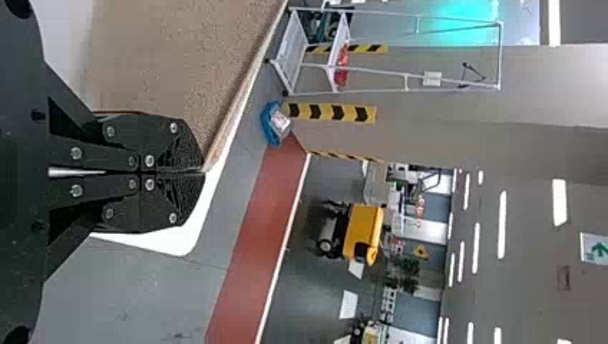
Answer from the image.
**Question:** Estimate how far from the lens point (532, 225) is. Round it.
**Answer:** 4.3 metres

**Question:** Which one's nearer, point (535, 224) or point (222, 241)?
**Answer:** Point (222, 241)

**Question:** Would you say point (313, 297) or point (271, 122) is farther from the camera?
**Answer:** Point (313, 297)

